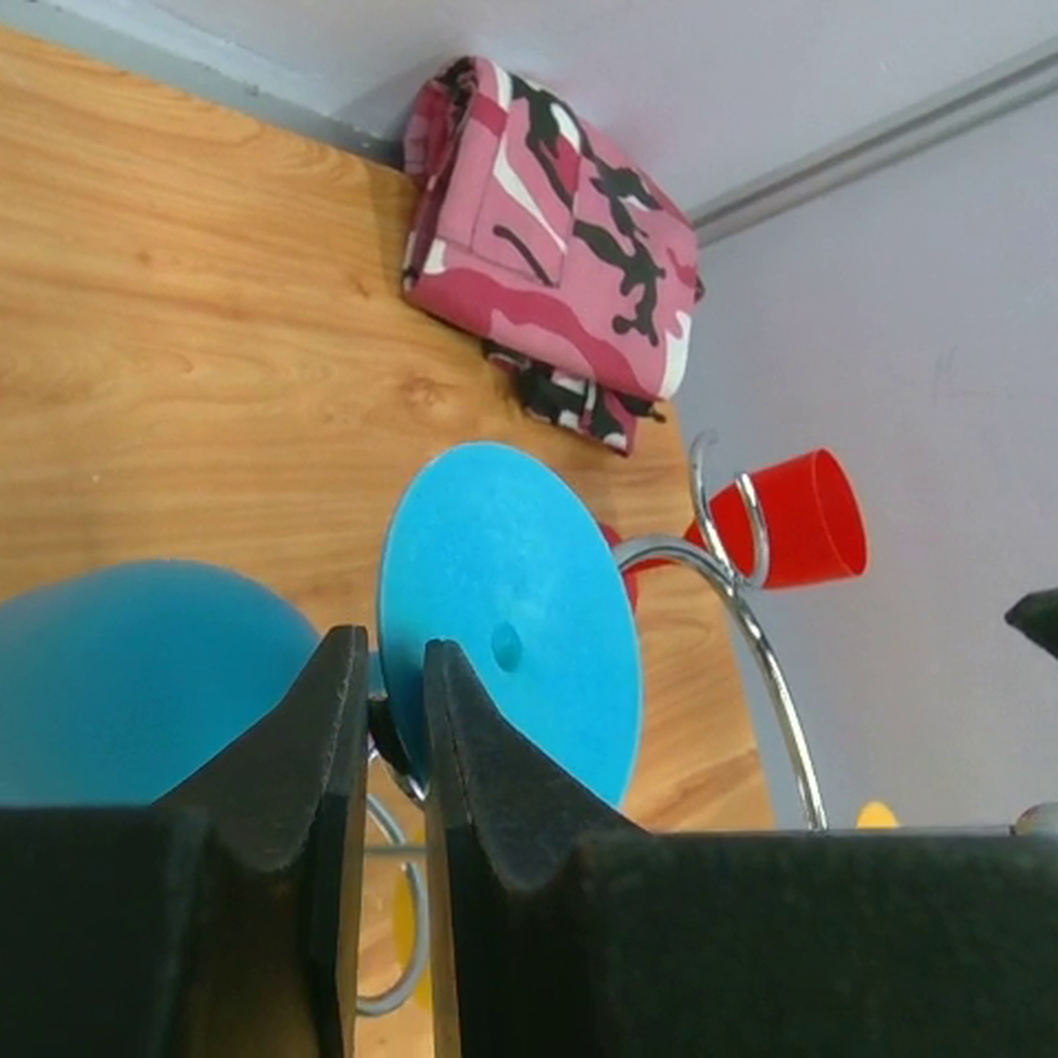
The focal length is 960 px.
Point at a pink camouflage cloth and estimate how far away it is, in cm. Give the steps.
Position in the image: (554, 247)
Edges: (407, 128), (682, 377)
Apparent span = √((682 − 407)² + (377 − 128)²) = 371 px
Real span ≈ 25.2 cm
Distance = focal length × real span ÷ apparent span = 960 × 25.2 ÷ 371 = 65.2 cm
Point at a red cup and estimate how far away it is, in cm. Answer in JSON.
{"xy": [805, 494], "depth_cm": 56.9}
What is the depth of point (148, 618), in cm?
22.0
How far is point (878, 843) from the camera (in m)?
0.03
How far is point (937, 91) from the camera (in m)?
0.73
